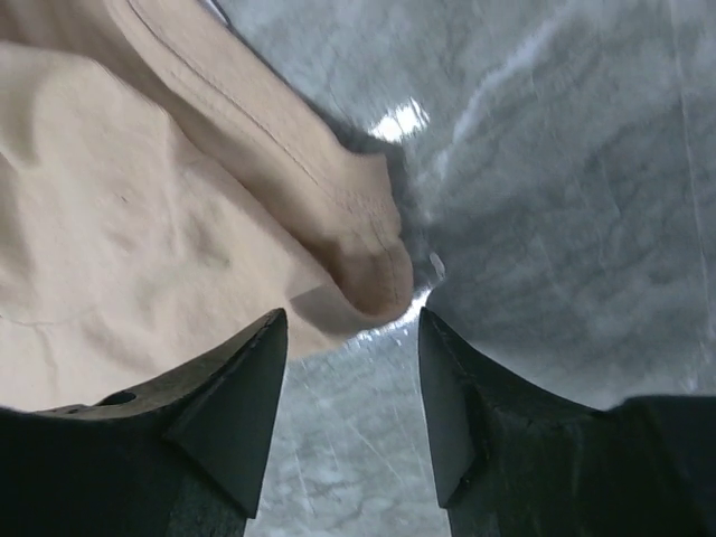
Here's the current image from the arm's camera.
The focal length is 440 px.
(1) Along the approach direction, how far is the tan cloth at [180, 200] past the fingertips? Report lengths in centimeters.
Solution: 3.0 cm
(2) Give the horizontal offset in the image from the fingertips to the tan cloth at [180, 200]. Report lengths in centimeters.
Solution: 5.8 cm to the left
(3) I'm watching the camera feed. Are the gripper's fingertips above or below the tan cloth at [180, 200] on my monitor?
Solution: below
